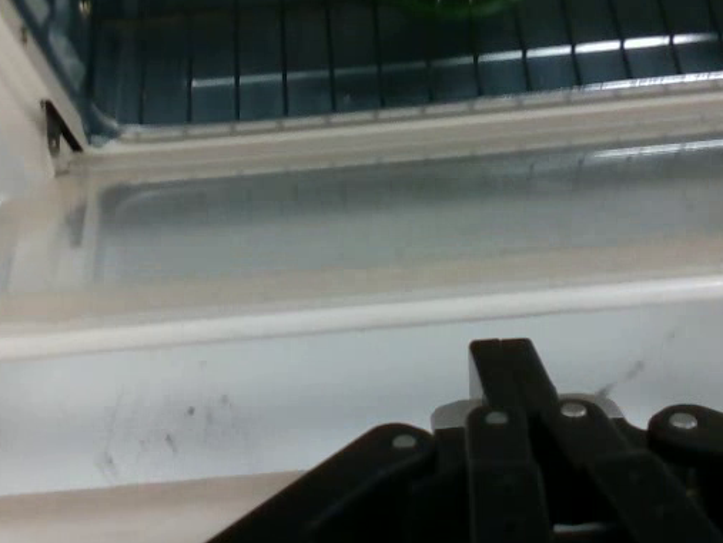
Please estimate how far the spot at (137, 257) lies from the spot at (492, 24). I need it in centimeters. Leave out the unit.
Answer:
21.2
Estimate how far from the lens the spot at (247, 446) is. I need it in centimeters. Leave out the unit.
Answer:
39.7
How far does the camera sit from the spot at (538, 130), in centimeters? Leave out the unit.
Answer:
42.7
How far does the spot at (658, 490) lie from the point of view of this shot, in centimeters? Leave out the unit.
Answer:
11.3
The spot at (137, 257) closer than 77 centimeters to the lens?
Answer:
Yep.
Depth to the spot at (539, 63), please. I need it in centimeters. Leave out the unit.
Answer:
43.3
